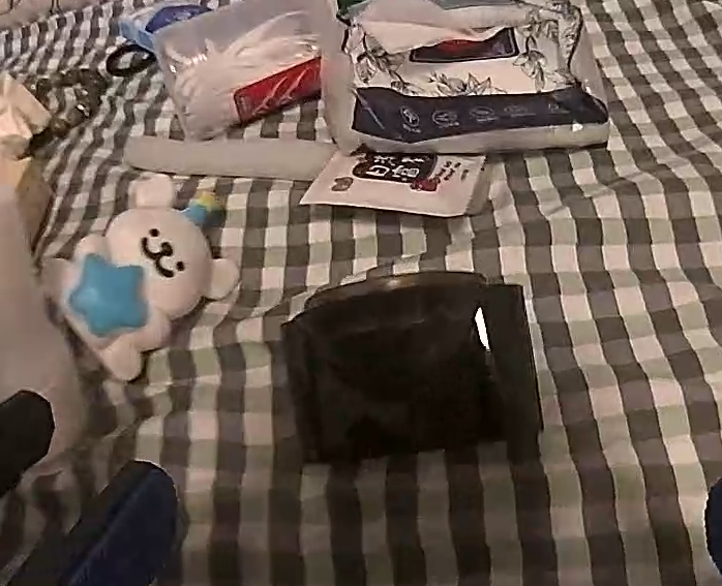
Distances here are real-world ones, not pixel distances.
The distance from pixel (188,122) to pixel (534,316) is 19.5cm.
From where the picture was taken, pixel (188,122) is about 30.0cm away.
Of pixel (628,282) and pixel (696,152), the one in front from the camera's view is pixel (628,282).
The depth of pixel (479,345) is 16.6cm.
